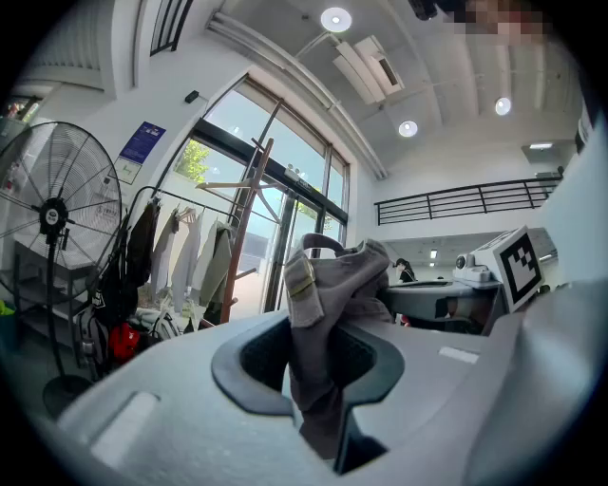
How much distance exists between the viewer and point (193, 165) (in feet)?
4.457

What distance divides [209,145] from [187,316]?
7.474 feet

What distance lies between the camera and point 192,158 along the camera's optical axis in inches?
52.87

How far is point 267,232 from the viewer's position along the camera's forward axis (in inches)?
80.17

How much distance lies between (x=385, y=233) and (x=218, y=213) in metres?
4.083

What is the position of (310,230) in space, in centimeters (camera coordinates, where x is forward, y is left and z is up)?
(259.5, -11.7, 23.0)

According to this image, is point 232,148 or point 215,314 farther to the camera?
point 232,148

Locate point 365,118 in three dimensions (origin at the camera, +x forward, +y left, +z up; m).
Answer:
(3.316, -1.857, 3.773)

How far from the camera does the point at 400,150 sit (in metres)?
3.958

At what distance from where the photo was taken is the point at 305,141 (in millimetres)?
2758

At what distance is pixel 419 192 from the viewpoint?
343.4 cm

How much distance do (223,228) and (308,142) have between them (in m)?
2.831

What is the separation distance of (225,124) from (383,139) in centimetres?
495.8

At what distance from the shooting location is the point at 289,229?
2.260 metres

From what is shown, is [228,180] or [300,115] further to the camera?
[300,115]

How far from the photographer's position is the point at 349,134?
3172 millimetres
